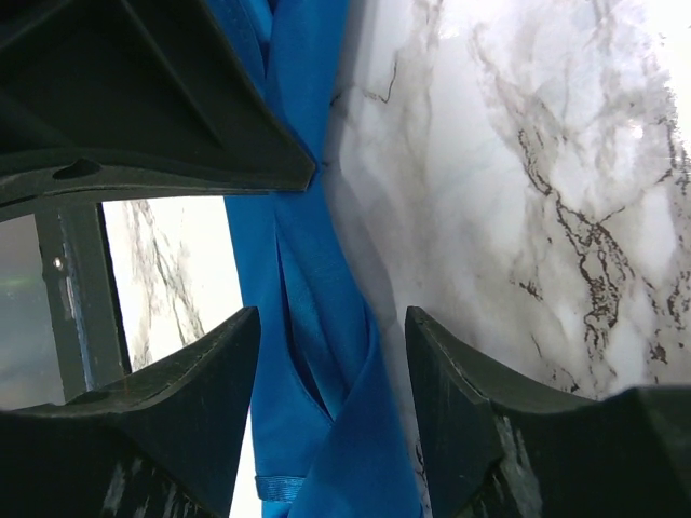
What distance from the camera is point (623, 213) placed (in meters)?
0.114

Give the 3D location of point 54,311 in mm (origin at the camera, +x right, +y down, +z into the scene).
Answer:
(-272, 46, 388)

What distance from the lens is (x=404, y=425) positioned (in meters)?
0.164

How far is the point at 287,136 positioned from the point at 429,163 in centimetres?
5.0

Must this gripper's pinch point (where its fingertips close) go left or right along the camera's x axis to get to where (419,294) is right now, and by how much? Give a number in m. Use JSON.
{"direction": "right", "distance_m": 0.032}

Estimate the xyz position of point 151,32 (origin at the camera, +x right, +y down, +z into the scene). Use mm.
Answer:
(-53, -62, 113)

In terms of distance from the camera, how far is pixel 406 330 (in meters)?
0.145

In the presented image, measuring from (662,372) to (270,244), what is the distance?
14.4 cm

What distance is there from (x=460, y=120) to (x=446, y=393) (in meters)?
0.091

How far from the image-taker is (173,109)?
0.116 m

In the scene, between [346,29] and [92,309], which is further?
[92,309]

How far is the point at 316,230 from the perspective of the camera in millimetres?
164

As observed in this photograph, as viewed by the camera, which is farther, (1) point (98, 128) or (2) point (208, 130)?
(2) point (208, 130)

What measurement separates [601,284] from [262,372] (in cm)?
13.7

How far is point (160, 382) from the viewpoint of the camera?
0.083 m

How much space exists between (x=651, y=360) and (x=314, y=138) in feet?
0.427

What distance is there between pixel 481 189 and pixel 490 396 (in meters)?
0.082

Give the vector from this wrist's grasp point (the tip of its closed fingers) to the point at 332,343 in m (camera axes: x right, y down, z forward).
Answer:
(-0.001, 0.013, 0.021)

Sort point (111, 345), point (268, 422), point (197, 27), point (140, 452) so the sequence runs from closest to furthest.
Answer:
point (140, 452) → point (197, 27) → point (268, 422) → point (111, 345)

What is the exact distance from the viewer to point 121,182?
0.107 m

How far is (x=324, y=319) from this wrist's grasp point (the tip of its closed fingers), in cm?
2.1

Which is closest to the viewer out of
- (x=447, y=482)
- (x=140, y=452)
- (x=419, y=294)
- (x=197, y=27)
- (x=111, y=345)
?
(x=140, y=452)

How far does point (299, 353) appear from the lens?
0.178 meters

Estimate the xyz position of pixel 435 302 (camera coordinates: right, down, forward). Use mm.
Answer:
(31, 15, 151)

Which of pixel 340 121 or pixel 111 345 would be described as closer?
pixel 340 121

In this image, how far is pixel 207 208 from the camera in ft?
0.752

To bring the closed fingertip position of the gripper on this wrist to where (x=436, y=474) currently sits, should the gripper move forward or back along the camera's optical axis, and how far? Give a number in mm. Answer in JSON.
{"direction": "back", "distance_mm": 49}
